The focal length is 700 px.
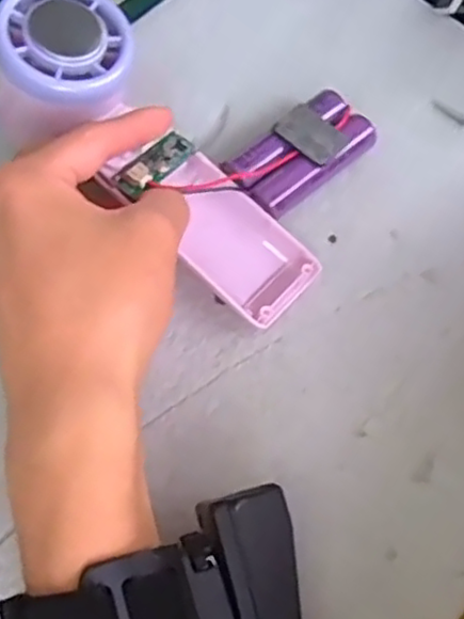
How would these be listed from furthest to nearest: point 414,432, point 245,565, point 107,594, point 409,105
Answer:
point 409,105 → point 414,432 → point 245,565 → point 107,594

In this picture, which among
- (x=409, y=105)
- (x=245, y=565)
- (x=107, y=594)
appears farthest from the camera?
(x=409, y=105)

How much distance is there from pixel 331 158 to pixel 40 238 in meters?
0.143

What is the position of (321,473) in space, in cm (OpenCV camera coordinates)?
(3.4, 6.3, 27.2)

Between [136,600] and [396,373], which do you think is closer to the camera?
[136,600]

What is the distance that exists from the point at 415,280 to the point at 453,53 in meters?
0.132

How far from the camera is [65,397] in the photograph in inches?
8.06

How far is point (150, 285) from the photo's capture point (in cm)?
23.0

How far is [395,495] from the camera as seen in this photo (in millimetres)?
271

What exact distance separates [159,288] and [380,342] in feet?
0.361

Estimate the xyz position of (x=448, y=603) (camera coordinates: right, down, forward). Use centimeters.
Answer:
(7.8, 10.6, 25.7)

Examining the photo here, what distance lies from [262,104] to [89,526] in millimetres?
227

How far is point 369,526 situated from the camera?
0.266 meters

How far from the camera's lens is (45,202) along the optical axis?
0.228 m

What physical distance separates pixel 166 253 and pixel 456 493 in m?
0.144

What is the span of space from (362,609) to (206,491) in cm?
6.9

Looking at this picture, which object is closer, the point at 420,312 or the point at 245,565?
the point at 245,565

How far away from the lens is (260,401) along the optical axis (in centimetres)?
28.3

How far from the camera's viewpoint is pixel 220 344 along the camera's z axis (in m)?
0.292

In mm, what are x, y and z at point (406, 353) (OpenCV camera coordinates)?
(73, 18, 295)

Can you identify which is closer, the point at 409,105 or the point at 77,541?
the point at 77,541

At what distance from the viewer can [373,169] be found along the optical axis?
1.095 ft

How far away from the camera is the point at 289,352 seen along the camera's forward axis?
29.3 cm
